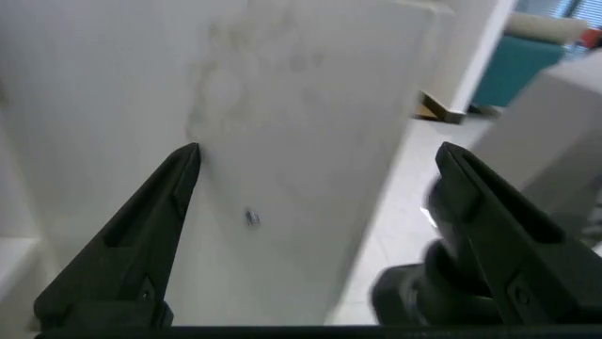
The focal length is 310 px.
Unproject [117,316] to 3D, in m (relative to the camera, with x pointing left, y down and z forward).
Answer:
(0.037, 0.030, 0.062)

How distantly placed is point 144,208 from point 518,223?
0.106m

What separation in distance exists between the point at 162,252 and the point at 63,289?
0.025 meters

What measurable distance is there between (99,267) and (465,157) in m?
0.118

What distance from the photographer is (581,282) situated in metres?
0.068

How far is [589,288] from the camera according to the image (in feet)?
0.217

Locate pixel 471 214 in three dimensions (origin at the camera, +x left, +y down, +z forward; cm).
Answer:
(-5.8, 1.4, 10.3)

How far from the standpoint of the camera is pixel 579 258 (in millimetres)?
73

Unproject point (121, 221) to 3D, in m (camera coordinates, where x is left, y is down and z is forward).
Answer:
(0.048, 0.013, 0.083)

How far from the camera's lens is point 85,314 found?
0.061 m

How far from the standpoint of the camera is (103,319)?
0.061m

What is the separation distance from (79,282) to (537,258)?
0.107 meters

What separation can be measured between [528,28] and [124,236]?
2255 mm

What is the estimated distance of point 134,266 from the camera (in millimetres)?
72

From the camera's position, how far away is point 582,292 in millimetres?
65

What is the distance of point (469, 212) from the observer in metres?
0.104

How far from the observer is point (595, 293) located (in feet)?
0.214

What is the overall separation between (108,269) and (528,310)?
0.104m
